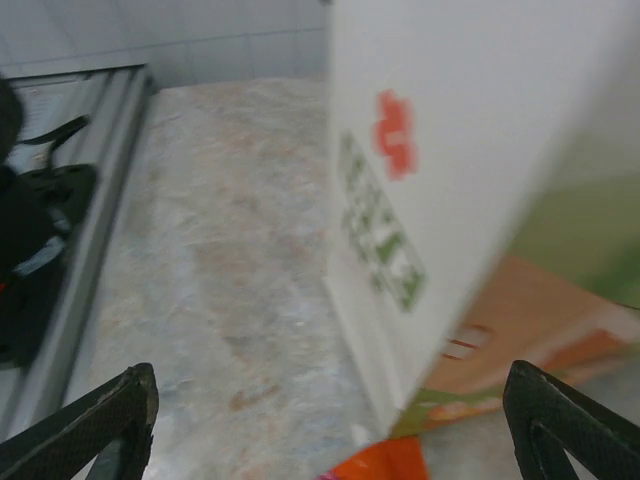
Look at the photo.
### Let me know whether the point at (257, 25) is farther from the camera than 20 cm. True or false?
true

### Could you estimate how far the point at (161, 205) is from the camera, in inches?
about 13.5 in

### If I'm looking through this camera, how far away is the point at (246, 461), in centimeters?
about 20.8 cm

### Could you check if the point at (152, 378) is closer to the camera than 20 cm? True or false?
true

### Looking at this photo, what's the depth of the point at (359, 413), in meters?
about 0.222 m

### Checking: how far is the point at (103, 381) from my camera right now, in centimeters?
about 23.9 cm

